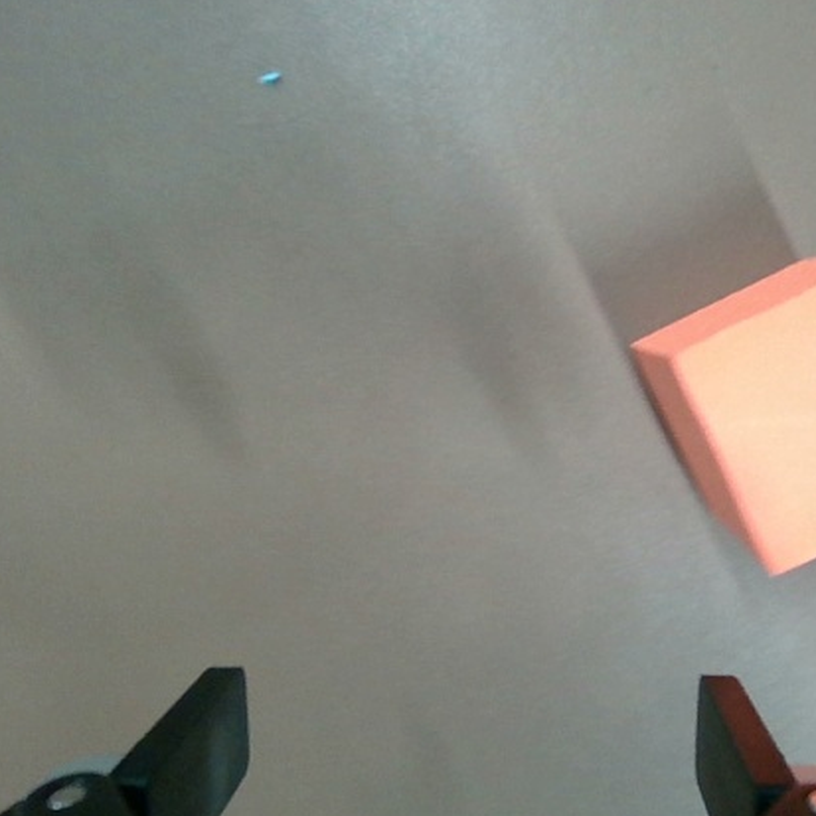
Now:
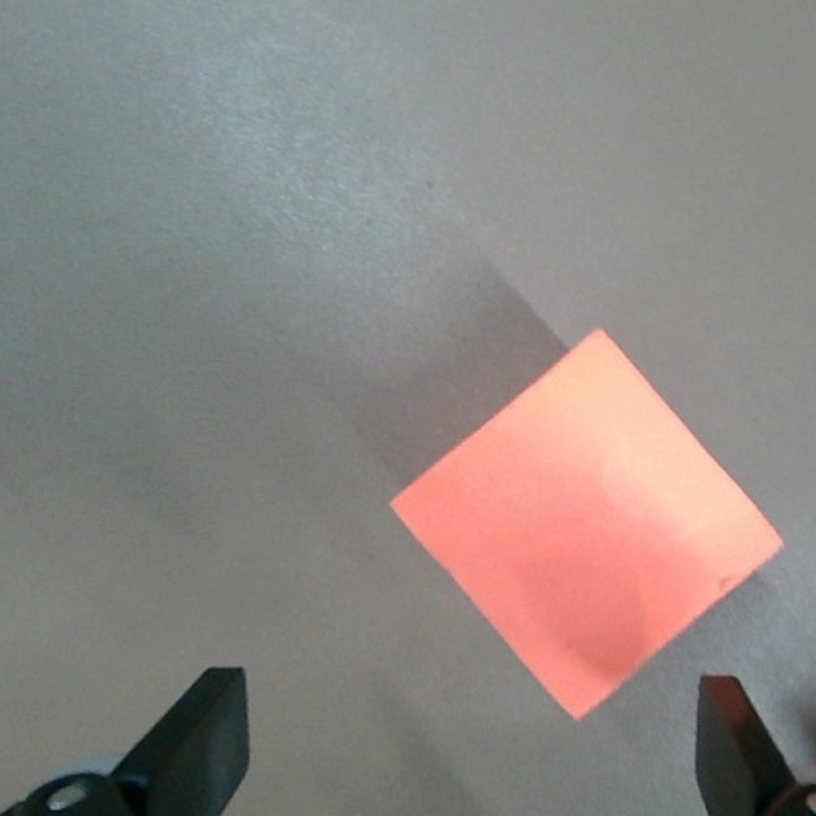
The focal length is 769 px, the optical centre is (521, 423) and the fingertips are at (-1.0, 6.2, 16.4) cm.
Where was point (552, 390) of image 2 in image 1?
out of view
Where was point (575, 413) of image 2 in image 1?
out of view
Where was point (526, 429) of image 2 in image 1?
[804, 317]
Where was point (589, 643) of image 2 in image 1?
[802, 516]
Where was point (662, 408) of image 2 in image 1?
out of view
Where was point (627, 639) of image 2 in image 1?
out of view
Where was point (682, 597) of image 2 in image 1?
out of view
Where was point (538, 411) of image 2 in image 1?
out of view
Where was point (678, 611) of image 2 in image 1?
out of view
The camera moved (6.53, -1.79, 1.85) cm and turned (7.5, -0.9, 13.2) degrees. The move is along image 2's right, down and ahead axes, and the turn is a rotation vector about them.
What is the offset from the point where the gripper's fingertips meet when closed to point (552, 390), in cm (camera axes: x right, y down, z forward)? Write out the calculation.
In image 1: out of view, so can't triangulate
Depth ~ 17.0 cm
Right of the camera = (x - centre x) * depth / focal length = (552 - 521) * 17.0 / 769 = 0.7 cm
Down from the camera = (y - centre y) * depth / focal length = (390 - 423) * 17.0 / 769 = -0.7 cm
Offset = (right, down, depth) - fingertips = (0.7, -0.7, 17.0) - (-1.0, 6.2, 16.4) = (1.7, -6.9, 0.6) cm
Between the fingers? no
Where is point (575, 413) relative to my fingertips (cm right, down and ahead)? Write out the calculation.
In image 1: out of view, so can't triangulate
Depth ~ 17.0 cm
Right of the camera = (x - centre x) * depth / focal length = (575 - 521) * 17.0 / 769 = 1.2 cm
Down from the camera = (y - centre y) * depth / focal length = (413 - 423) * 17.0 / 769 = -0.2 cm
Offset = (right, down, depth) - fingertips = (1.2, -0.2, 17.0) - (-1.0, 6.2, 16.4) = (2.2, -6.4, 0.6) cm
Between the fingers? no
